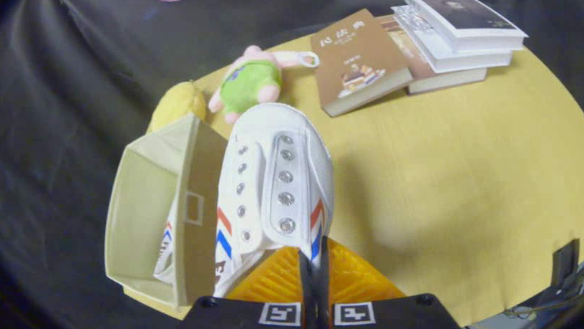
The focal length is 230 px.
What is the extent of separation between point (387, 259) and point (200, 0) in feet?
2.96

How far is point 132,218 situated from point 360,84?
459mm

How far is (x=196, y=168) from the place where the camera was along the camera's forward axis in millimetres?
271

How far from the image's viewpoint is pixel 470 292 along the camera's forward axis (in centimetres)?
20.6

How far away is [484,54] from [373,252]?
408 mm

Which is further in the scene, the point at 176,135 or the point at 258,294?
the point at 176,135

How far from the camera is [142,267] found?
1.001 ft

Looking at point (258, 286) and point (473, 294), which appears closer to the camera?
point (258, 286)

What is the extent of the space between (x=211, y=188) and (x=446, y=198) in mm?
318

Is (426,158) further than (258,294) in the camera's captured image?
Yes

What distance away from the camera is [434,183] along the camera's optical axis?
29.2 centimetres

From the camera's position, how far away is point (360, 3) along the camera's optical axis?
54.0 cm

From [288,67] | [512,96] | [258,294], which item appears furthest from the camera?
[288,67]

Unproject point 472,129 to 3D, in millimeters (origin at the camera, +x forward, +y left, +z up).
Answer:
(288, -284, 60)

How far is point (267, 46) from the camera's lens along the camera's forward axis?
28.46 inches

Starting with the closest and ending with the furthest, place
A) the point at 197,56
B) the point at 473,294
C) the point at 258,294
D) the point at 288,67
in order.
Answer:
1. the point at 258,294
2. the point at 473,294
3. the point at 288,67
4. the point at 197,56

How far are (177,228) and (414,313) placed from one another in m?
0.23

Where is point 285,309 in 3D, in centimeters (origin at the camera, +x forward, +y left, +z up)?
(7.1, 0.4, -6.1)

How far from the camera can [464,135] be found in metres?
0.29

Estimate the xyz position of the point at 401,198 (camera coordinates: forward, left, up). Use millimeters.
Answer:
(307, -155, -57)

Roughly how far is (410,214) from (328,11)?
0.70 m

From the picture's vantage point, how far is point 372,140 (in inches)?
14.23

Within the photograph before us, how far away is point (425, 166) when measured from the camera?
30.6 centimetres
